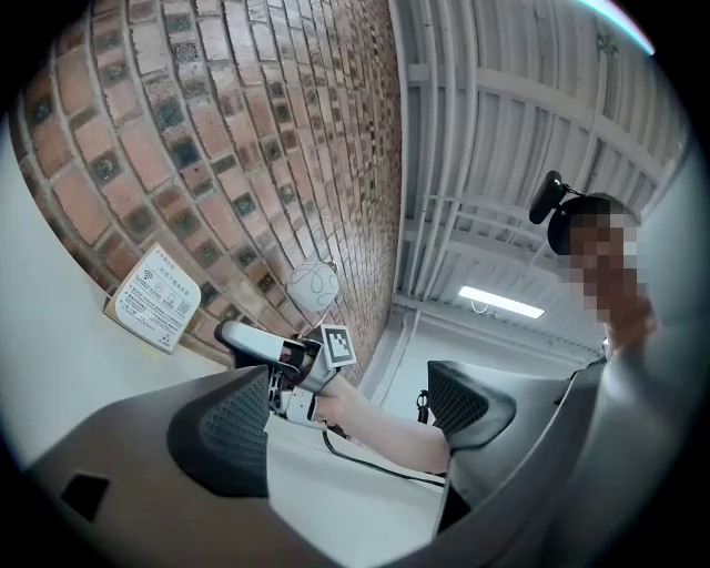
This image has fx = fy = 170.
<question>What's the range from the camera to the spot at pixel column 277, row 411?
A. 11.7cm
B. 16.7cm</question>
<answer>B</answer>
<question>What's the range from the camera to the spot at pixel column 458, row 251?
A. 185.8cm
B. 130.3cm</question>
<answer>A</answer>
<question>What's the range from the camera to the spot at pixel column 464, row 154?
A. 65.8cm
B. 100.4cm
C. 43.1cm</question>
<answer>B</answer>
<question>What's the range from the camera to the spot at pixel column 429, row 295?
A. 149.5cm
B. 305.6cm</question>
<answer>B</answer>
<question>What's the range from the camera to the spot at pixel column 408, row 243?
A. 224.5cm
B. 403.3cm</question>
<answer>A</answer>
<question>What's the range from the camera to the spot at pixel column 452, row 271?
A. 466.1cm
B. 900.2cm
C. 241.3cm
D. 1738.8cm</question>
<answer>C</answer>
